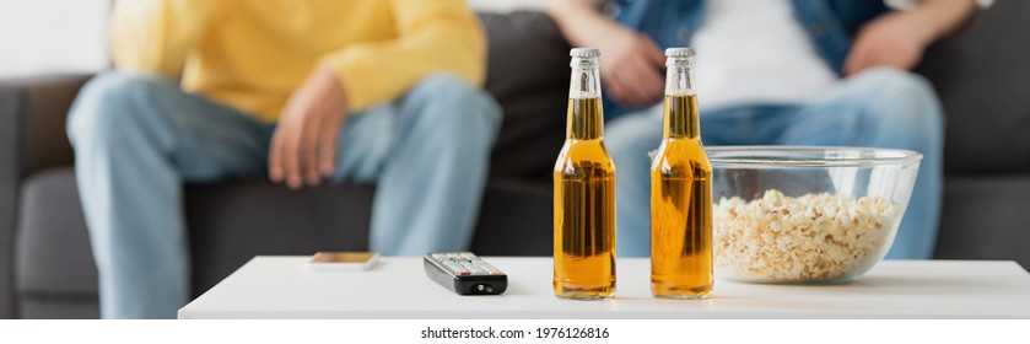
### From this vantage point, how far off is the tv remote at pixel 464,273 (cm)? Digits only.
169.7

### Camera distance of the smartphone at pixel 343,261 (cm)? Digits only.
189.8

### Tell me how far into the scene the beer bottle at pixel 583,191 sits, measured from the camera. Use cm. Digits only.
163.4

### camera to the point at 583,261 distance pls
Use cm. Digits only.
164.7

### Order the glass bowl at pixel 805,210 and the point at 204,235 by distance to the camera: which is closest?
glass bowl at pixel 805,210

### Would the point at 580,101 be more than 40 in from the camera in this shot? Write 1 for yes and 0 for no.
1

